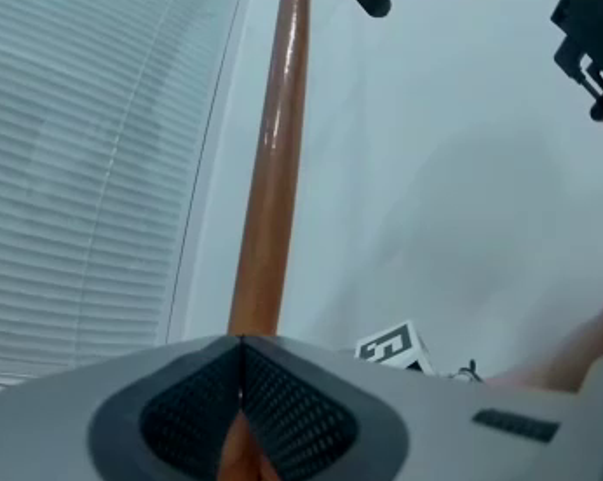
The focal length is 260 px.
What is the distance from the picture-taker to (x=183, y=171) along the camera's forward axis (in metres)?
0.43

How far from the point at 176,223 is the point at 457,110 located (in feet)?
1.55

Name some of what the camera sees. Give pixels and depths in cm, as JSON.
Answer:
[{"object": "pole", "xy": [277, 149], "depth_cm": 15.7}]

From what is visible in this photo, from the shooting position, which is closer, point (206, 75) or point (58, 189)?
point (58, 189)

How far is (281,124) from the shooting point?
0.16m

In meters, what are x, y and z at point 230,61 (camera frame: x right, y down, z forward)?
(-0.136, -0.383, 0.471)

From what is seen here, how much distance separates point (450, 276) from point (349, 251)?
12.9 centimetres

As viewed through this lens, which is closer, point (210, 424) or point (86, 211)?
point (210, 424)

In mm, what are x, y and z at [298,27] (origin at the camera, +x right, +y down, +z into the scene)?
(6, -163, 167)

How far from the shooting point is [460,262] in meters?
0.30

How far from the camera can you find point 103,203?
332 millimetres

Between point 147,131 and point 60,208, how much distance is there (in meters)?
0.20

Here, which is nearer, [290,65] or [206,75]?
[290,65]

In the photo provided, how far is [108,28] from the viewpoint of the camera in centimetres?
28.4

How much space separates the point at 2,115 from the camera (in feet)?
0.62

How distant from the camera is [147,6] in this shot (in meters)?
0.33

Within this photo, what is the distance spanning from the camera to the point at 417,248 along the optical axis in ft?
1.08

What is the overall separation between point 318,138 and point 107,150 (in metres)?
0.34
